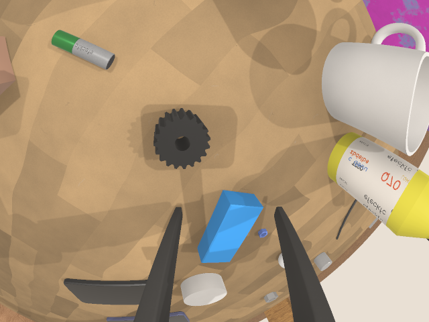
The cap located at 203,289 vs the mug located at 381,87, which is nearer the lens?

The nearer one is the mug.

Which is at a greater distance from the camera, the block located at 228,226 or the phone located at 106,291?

The phone, by depth.

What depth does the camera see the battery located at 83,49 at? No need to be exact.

It's roughly 8 centimeters from the lens.

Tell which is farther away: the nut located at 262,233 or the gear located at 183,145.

The nut is further away.

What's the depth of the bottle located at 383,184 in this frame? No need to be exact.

Looks like 12 centimeters.

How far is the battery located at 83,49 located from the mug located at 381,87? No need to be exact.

approx 18 centimeters

